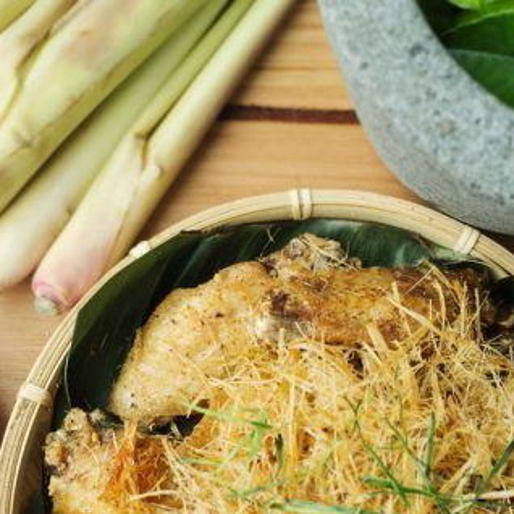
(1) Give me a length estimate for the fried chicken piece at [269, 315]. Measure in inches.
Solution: 4.3 in.
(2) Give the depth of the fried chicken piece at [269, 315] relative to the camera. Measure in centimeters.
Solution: 40.3 cm.
